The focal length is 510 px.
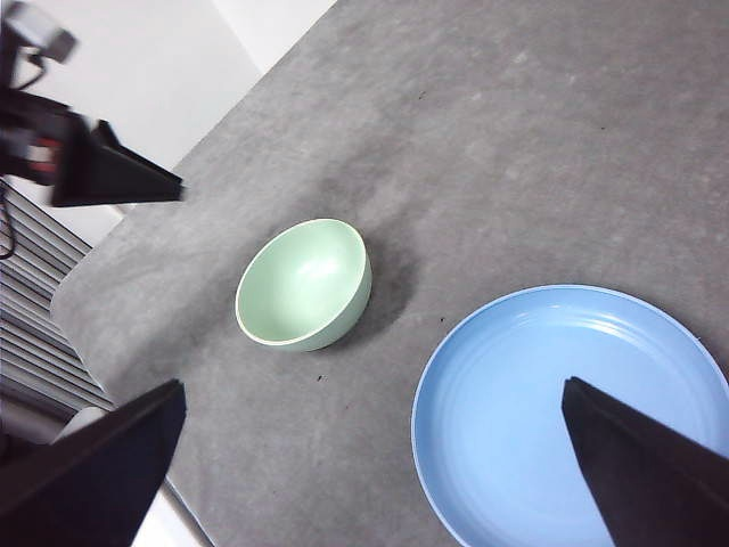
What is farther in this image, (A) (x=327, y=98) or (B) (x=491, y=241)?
(A) (x=327, y=98)

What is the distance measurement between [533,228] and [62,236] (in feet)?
4.270

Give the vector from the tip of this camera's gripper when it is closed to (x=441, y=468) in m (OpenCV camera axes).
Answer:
(0.046, 0.108, 0.236)

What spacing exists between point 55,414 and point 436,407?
1504mm

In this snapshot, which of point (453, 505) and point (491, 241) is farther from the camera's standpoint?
point (491, 241)

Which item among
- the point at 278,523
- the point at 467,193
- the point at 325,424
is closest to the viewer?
the point at 278,523

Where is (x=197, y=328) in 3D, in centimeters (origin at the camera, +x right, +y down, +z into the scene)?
(-19.3, 6.3, 56.6)

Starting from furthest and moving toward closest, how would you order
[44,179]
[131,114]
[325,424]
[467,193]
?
[131,114]
[467,193]
[325,424]
[44,179]

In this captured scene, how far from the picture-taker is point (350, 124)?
66.1cm

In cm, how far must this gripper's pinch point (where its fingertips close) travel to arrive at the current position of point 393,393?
30.5

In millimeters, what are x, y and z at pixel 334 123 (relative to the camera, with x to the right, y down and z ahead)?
(-52, -196, 677)

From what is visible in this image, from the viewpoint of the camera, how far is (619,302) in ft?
1.192

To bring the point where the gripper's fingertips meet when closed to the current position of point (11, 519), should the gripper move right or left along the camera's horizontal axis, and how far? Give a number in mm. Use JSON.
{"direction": "left", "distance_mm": 52}

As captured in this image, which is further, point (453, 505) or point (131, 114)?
point (131, 114)

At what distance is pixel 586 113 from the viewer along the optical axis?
1.655 feet

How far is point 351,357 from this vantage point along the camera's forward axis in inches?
18.02

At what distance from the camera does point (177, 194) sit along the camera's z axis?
0.383m

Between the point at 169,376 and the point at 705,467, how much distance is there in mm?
538

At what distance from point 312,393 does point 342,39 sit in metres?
0.580

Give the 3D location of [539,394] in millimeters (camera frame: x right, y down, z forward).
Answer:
(117, 87, 365)

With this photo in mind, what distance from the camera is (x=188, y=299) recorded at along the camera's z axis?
59.9 cm

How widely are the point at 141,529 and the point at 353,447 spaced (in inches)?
8.24

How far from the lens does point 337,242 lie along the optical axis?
50.9cm

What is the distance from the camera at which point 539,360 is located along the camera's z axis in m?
0.378

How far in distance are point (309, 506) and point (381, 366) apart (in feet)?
0.399

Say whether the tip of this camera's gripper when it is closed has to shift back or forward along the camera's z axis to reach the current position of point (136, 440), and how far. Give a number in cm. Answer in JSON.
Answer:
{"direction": "back", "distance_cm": 2.2}

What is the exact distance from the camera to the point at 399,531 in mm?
358
